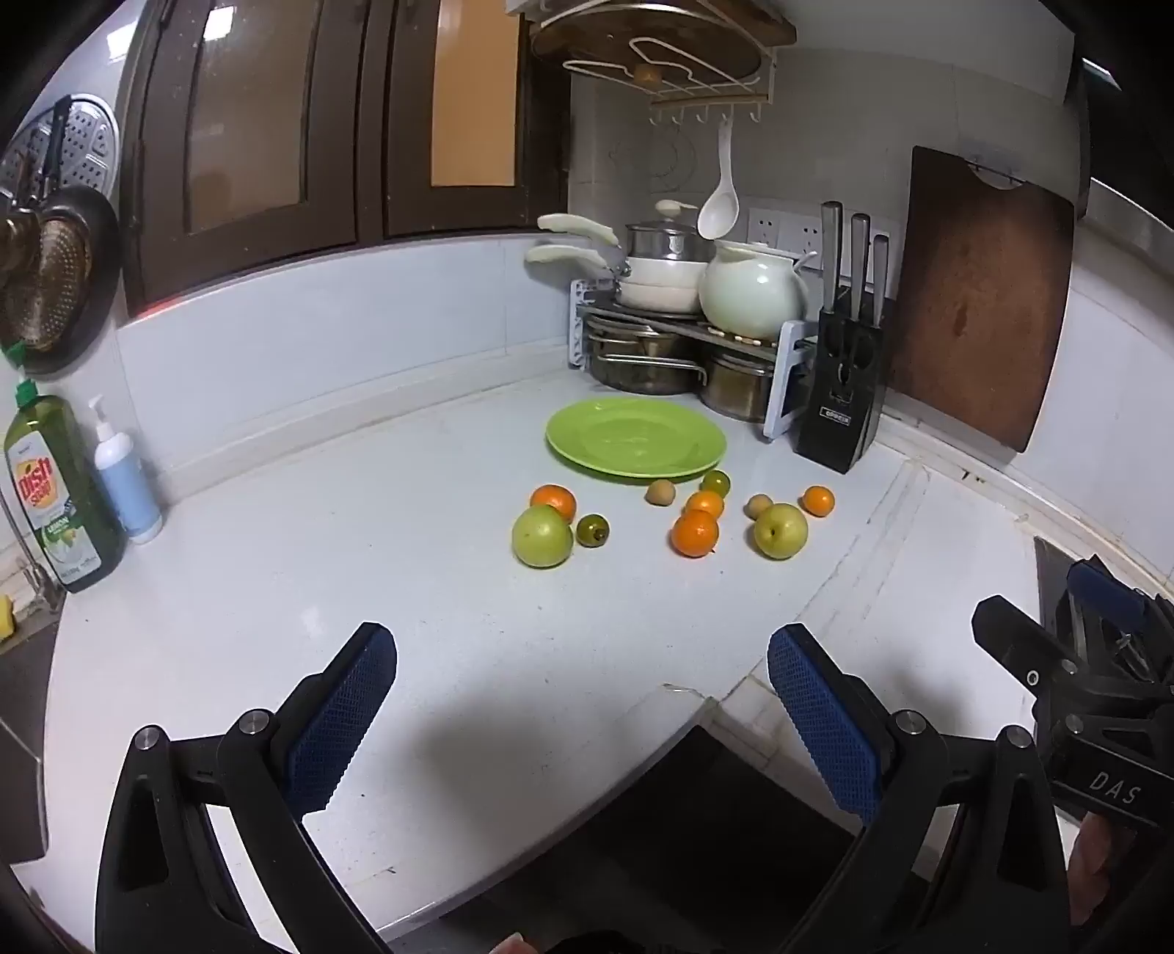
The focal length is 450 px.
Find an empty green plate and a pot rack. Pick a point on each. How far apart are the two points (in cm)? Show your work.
Empty green plate: at (635, 439), depth ≈ 56.5 cm
Pot rack: at (785, 381), depth ≈ 52.4 cm
Difference across the image ≈ 20.8 cm
Depth difference = 56.5 − 52.4 = 4.1 cm
Distance = √(difference across the image² + depth difference²) = √(20.8² + 4.1²) = 21.2 cm
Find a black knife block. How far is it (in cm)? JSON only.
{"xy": [839, 417], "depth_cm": 50.3}
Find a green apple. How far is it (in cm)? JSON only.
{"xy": [541, 537], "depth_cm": 35.0}
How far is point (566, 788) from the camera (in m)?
0.215
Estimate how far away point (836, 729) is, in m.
0.068
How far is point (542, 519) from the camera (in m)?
0.353
